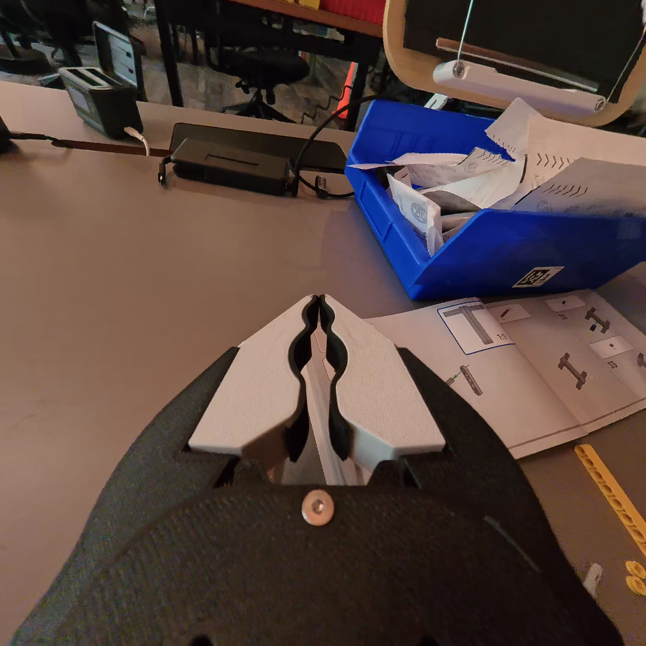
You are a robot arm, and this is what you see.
camera-to-point (383,128) distance: 30.9 cm
point (452,419) depth from viewpoint: 7.1 cm
point (149,68) vs point (97,478) nearer: Point (97,478)
farther from viewpoint point (42,135) vs point (94,251): Point (42,135)
camera-to-point (624,403) distance: 22.5 cm
est. distance point (383,128) to point (42,135): 37.3 cm
line length point (452,419) to point (94,251): 28.4 cm
